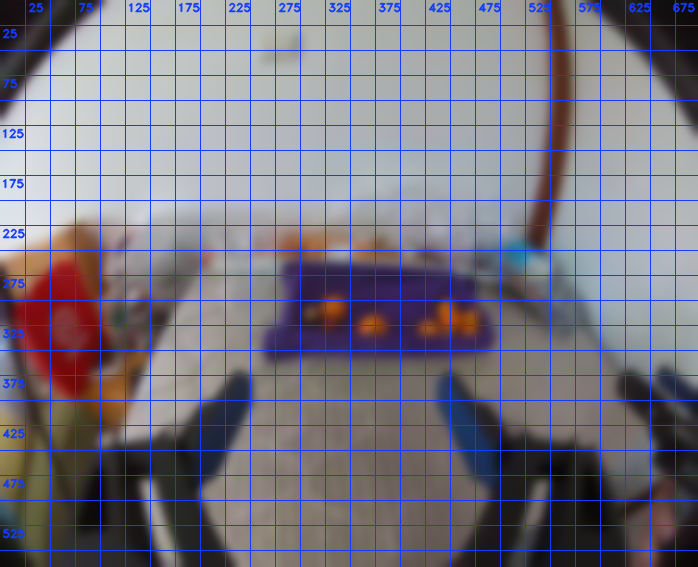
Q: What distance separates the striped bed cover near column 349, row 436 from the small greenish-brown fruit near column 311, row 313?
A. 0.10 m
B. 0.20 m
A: B.
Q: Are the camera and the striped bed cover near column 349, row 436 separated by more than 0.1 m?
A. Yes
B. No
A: A.
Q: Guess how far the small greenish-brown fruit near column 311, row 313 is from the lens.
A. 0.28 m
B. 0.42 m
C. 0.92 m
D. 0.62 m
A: B.
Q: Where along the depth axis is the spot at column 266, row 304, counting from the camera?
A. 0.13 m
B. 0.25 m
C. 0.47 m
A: C.
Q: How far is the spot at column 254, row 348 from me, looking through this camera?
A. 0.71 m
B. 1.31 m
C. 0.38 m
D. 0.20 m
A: C.
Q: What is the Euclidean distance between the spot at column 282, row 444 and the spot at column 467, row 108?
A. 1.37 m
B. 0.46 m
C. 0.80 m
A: C.
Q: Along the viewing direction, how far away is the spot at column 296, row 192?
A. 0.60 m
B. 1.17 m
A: A.
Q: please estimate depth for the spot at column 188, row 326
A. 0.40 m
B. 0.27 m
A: A.
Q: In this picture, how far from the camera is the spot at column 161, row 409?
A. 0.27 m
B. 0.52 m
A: A.
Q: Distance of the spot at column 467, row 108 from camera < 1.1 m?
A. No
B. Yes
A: B.
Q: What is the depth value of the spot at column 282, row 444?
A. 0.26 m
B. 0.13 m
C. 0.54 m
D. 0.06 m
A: A.
